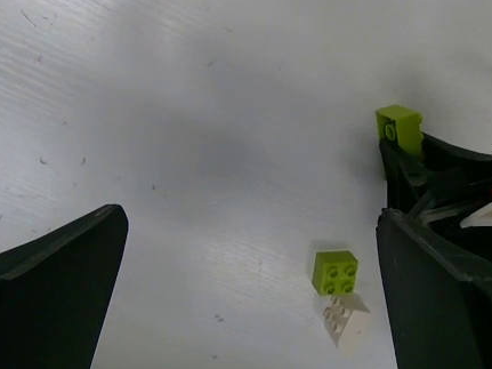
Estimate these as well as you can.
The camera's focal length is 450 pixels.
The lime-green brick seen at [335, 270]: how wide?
~3.5cm
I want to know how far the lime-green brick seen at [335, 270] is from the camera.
~36.8cm
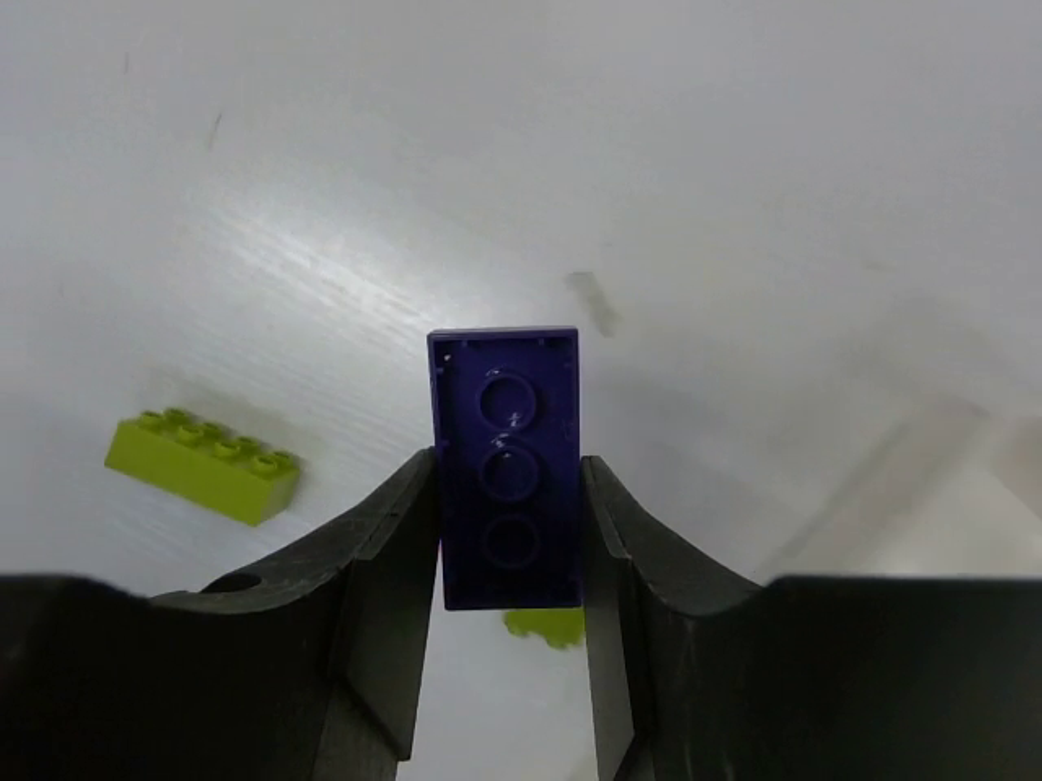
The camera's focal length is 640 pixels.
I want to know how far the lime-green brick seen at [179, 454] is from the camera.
~23.7cm
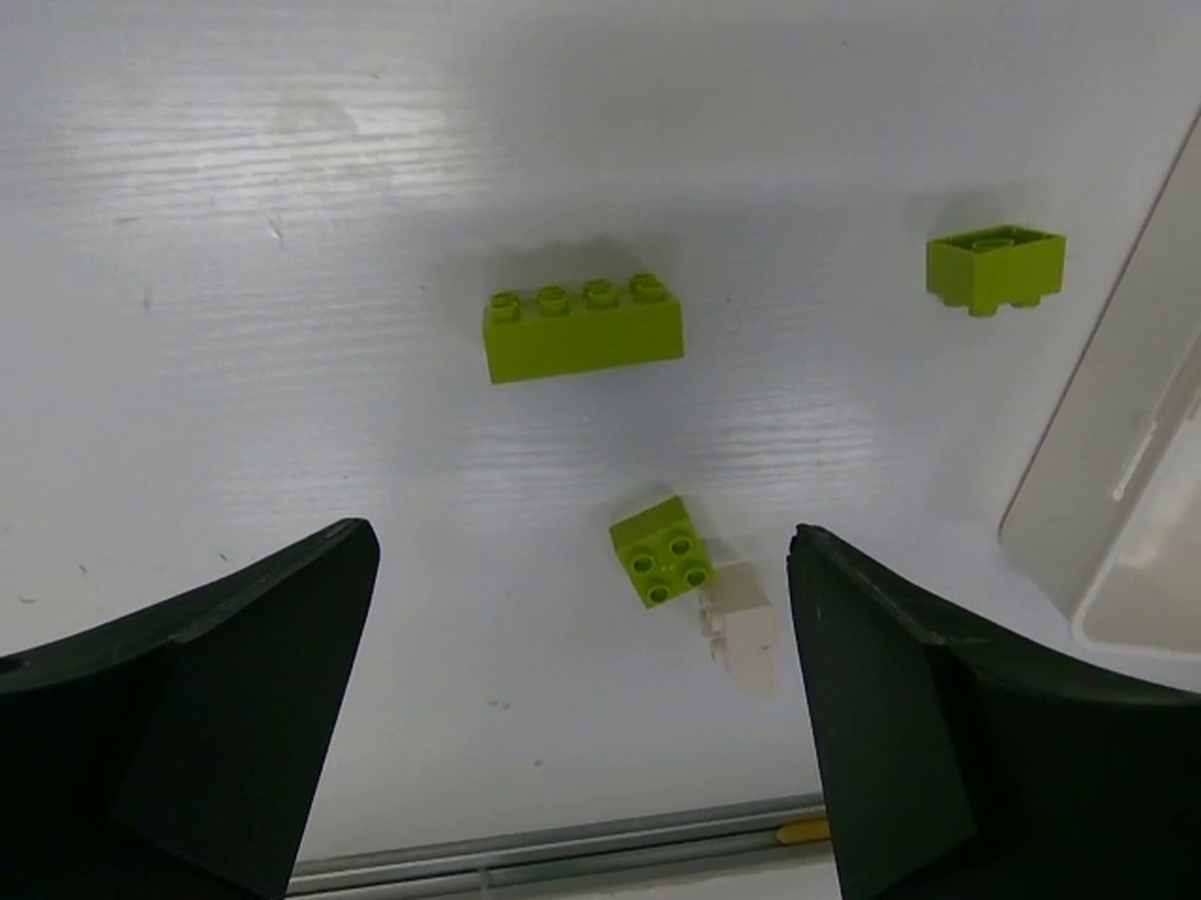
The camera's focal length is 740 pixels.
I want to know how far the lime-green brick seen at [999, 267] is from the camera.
~24.3cm
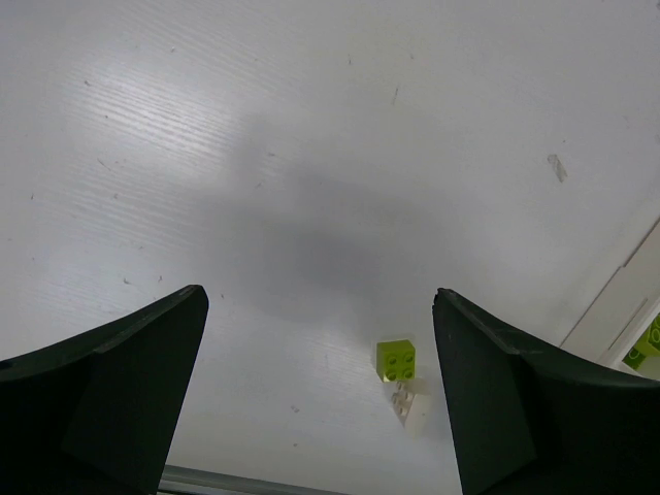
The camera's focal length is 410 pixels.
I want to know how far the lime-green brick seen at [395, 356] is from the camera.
~36.7cm
